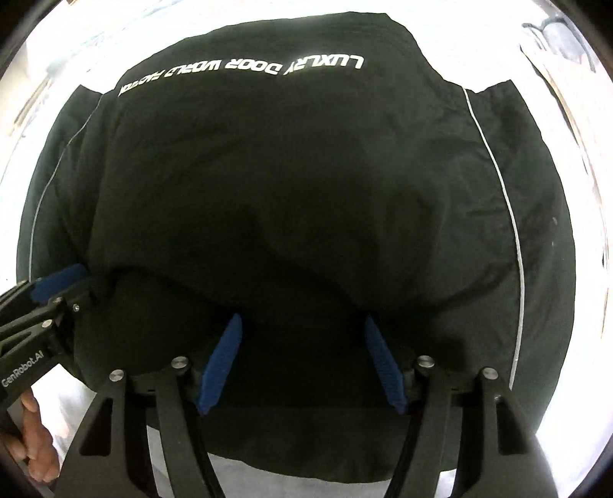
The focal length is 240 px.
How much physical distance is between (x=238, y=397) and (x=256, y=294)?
5.3 cm

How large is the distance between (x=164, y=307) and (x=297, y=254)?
7.6 cm

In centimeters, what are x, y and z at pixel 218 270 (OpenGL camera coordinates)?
(-4.3, -0.8, -10.9)

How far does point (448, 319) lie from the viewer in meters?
0.108

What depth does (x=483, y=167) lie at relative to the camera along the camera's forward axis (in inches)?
5.00

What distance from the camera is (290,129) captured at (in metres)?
0.124

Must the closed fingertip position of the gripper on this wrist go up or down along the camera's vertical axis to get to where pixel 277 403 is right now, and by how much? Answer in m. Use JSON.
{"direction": "down", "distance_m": 0.034}

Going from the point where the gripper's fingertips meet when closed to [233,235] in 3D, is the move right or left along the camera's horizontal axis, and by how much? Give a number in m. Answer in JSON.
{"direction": "left", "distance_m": 0.037}

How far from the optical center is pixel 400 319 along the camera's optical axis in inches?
4.38

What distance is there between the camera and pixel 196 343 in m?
0.102

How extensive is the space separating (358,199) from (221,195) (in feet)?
0.232

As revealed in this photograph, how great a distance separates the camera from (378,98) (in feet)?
0.440

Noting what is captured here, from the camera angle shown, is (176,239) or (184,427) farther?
(176,239)

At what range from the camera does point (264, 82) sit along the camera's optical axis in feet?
0.436

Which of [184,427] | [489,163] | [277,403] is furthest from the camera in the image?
[489,163]

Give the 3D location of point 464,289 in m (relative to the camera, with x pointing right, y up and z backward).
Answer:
(0.090, -0.021, -0.111)

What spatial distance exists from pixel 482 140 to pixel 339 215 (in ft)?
0.482

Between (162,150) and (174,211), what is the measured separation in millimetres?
48

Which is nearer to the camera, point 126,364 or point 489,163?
point 126,364

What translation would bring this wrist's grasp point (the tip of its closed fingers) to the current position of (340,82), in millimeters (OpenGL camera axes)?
(23, 160, -6)

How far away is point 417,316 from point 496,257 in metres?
0.069

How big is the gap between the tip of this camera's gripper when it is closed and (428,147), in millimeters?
134

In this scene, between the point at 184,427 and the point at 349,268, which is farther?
the point at 349,268

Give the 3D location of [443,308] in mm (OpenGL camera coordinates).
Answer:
(75, -30, -110)

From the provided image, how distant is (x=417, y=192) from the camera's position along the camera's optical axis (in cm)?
12.0

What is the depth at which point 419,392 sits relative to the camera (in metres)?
0.061

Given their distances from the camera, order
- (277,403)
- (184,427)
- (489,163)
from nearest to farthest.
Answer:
(184,427) → (277,403) → (489,163)
